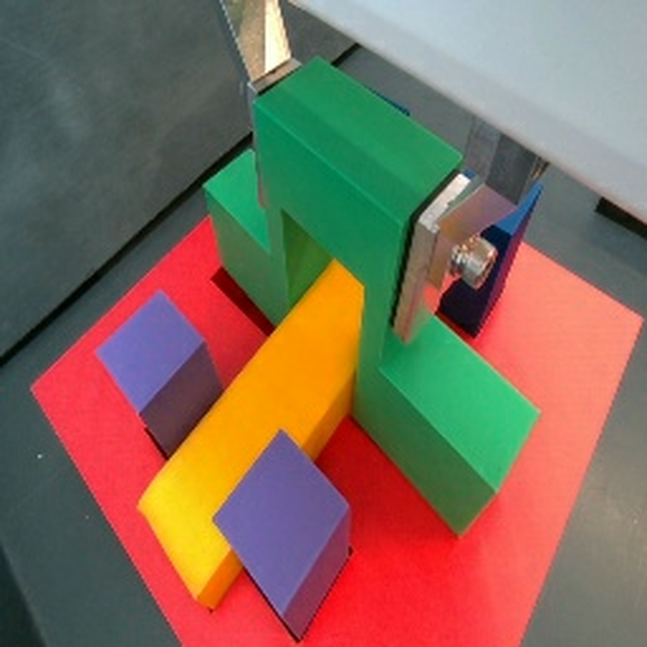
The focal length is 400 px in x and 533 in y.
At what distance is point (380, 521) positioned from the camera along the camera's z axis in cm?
16.8

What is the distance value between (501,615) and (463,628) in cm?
1.5

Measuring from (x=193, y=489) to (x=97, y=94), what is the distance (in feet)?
0.88

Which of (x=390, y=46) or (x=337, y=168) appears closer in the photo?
(x=390, y=46)

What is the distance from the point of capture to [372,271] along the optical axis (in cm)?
12.9

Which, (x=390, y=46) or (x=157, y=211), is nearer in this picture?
(x=390, y=46)

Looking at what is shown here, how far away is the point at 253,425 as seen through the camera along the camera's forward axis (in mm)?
159

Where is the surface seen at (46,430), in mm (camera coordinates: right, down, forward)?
(-176, 51, 257)

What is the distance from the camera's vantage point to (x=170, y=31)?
331 mm

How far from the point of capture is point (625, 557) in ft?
0.67

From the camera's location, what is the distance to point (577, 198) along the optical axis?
12.56 inches

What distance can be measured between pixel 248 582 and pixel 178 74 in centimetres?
31.0

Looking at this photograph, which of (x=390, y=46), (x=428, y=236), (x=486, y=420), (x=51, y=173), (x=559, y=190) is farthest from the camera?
(x=559, y=190)

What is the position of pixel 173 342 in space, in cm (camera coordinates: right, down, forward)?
(-5.3, 0.4, 14.7)

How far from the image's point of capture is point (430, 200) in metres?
0.12

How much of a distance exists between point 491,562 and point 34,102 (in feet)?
1.18

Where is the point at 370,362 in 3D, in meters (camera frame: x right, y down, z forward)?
(0.022, 0.011, 0.158)

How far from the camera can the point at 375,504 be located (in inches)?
6.76

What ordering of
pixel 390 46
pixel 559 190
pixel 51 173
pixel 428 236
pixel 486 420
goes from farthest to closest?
1. pixel 559 190
2. pixel 51 173
3. pixel 486 420
4. pixel 428 236
5. pixel 390 46

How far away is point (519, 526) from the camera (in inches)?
6.46

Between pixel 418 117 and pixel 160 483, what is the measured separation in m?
0.34

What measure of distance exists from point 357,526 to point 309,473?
0.196ft
